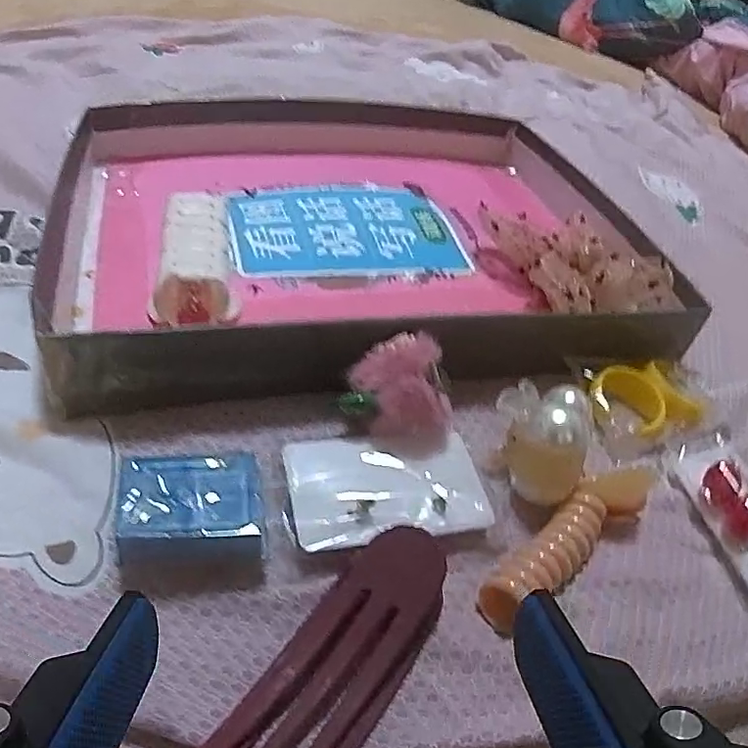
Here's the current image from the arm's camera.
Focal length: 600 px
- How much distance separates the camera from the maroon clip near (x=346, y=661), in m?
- About 0.153m.
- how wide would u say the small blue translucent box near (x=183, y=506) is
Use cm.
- About 4.1cm.
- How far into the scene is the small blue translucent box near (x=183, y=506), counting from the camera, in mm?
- About 163mm.
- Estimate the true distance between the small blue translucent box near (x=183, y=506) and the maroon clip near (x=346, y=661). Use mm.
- About 61mm.
